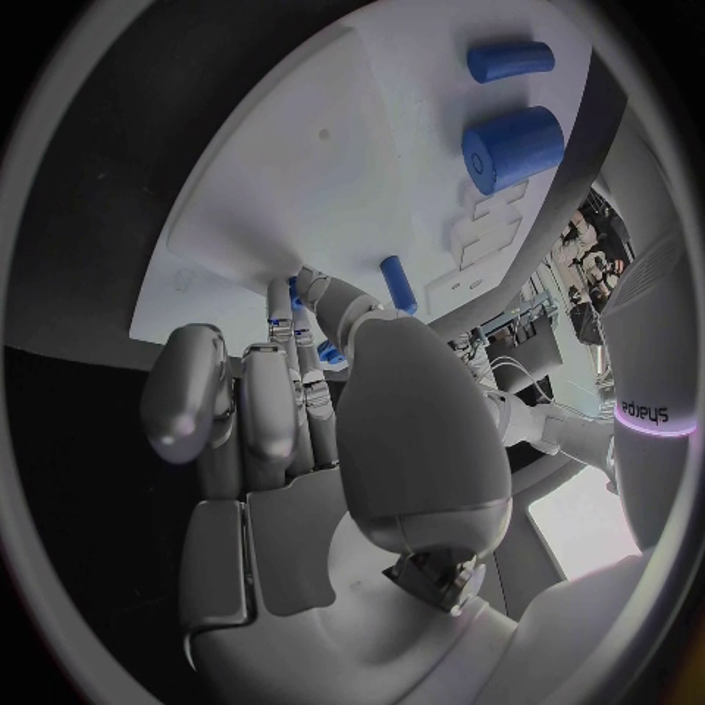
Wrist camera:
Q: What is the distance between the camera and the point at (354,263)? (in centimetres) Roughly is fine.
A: Its depth is about 14 centimeters.
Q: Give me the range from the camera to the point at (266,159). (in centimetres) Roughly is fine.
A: Roughly 6 centimeters.
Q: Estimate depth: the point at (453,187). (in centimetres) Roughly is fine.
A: 11 centimeters or so.
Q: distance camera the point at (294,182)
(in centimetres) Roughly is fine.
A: Estimated at 8 centimeters.
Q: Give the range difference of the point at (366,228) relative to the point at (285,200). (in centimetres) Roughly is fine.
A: That's about 3 centimeters.
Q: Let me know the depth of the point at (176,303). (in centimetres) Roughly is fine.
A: Around 12 centimeters.
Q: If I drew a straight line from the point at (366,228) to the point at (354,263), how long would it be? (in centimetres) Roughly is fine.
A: Close to 3 centimeters.
